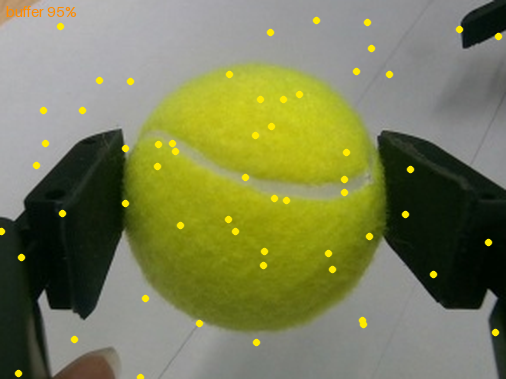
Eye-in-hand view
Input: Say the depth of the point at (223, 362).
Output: 0.200m
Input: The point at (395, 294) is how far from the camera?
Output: 0.228m
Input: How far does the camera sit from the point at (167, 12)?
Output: 0.345m
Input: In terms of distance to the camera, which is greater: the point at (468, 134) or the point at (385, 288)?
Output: The point at (468, 134)
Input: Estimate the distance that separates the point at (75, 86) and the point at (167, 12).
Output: 0.117m
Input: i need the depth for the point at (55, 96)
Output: 0.282m
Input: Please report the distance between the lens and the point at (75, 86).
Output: 0.289m
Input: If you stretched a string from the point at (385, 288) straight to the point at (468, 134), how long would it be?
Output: 0.148m
